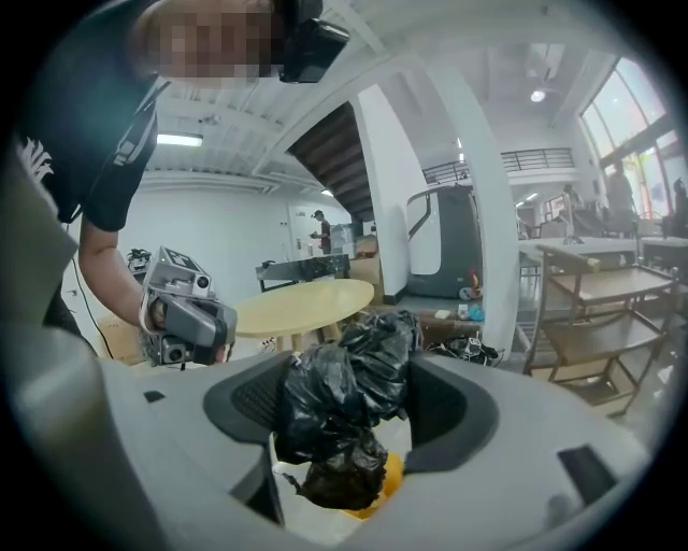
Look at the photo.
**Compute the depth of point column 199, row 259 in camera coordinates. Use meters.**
It's 2.347 m away.

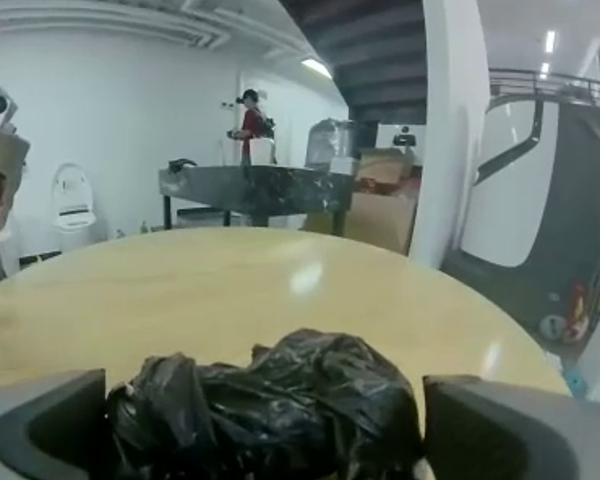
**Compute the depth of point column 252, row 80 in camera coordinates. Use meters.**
It's 3.310 m away.

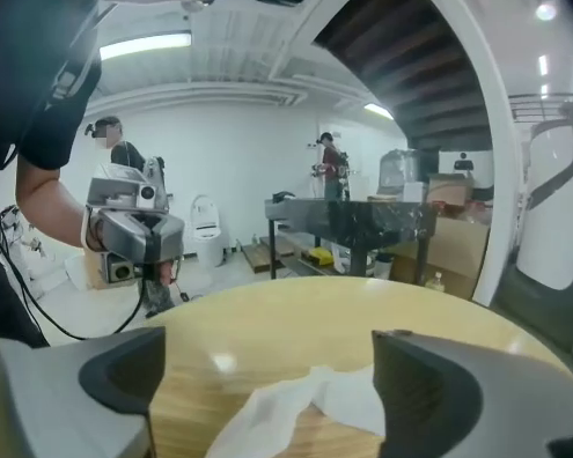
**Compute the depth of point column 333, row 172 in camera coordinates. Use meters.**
It's 2.690 m away.

